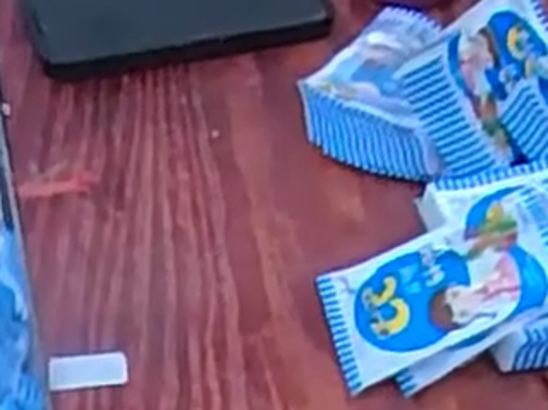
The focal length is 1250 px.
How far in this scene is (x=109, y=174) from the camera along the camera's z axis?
0.62m

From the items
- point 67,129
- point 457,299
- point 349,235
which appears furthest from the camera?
point 67,129

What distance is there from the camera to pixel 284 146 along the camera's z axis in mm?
631

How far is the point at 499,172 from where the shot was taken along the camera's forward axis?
2.005ft

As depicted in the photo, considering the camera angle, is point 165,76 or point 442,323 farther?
point 165,76

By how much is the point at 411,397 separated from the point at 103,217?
0.18 m

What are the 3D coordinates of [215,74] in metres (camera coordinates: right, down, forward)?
(-0.032, -0.070, 0.678)

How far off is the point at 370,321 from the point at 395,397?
34mm

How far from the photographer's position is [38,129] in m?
0.66

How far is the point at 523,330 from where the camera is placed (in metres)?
0.52

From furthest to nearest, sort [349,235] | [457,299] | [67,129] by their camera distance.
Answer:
[67,129] > [349,235] > [457,299]

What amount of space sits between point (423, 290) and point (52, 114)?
23.7cm

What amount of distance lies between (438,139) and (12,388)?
10.71 inches

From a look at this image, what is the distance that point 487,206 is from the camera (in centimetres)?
56.2

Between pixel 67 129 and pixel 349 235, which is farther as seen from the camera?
pixel 67 129

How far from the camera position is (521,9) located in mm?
652

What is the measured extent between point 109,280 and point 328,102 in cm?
14.6

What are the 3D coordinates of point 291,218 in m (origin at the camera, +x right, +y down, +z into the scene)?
(0.008, 0.007, 0.597)

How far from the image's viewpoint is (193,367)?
1.729 feet

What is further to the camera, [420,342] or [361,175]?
[361,175]

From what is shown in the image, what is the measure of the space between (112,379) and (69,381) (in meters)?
0.02

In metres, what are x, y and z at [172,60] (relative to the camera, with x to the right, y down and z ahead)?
(-0.056, -0.079, 0.691)

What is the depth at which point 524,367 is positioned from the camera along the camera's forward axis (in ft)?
1.73
